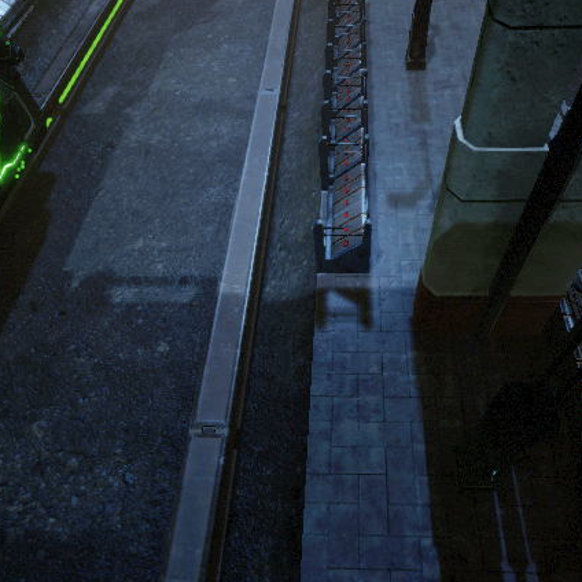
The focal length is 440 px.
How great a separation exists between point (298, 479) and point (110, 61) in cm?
1597

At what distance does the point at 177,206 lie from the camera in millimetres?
11877

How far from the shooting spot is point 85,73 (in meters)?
16.0

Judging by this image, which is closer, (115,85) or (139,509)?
(139,509)

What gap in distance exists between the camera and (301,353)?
8075mm

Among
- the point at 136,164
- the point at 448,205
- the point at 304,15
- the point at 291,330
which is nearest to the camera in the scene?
the point at 448,205

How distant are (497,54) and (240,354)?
19.5 feet

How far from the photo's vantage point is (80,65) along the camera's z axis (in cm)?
1623

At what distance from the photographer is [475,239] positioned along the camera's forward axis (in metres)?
5.57

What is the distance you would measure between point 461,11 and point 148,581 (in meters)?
17.2

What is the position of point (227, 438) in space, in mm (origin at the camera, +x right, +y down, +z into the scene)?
(-1027, 2466, 7129)

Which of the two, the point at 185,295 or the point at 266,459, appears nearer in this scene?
the point at 266,459

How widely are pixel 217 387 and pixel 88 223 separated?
645 centimetres

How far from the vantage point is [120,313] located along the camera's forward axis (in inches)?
391

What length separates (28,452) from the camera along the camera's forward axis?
8.19m

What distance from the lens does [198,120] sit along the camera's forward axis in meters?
14.1

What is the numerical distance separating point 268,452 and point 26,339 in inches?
232

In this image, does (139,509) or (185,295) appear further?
(185,295)

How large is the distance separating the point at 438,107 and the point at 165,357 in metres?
9.04

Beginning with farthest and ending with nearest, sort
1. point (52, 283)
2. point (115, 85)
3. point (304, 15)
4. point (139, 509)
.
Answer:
point (304, 15) → point (115, 85) → point (52, 283) → point (139, 509)

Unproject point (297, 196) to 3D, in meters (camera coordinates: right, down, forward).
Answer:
(0.22, -2.23, 11.23)

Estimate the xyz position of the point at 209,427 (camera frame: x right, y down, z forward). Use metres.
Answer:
(-1.34, 2.32, 7.28)

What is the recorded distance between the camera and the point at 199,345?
30.2ft
